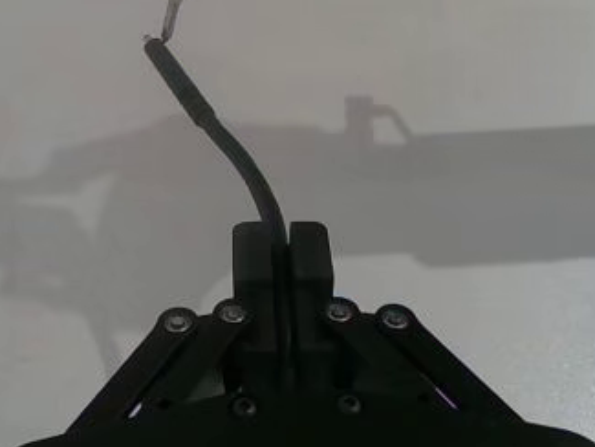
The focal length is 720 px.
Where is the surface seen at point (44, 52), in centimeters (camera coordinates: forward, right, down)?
(38.4, -13.8, -9.4)

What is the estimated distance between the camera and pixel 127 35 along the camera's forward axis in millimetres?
390

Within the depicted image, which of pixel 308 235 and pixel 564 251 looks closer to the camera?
pixel 308 235

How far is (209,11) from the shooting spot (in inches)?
15.76

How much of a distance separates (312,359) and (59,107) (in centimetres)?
25.9

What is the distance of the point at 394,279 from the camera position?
11.57 inches

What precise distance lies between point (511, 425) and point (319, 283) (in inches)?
2.17

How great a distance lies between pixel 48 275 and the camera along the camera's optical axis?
299mm

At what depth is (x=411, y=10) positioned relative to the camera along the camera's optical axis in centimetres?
39.8

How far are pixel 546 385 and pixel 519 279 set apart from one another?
4.5cm

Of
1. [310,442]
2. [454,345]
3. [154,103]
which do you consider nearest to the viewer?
[310,442]

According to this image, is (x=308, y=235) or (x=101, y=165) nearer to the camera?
(x=308, y=235)

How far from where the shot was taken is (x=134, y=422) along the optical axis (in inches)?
4.55

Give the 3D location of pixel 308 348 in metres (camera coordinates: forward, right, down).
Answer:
(0.148, 0.002, 0.025)

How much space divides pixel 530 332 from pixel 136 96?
216 mm

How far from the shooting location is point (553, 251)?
30.1cm

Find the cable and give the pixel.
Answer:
(218,138)

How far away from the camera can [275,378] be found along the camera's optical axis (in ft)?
0.478
